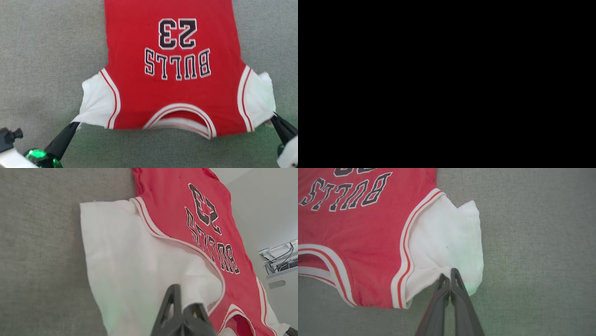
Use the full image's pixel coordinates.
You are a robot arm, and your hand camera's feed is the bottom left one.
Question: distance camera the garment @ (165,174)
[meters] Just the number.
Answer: 0.29

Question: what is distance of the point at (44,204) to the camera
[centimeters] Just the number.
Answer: 16

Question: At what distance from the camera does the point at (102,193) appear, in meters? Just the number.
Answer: 0.20

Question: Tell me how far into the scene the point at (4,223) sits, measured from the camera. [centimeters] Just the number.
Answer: 14

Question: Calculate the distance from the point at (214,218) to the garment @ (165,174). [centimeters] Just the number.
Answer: 13

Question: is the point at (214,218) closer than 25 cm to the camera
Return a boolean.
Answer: false

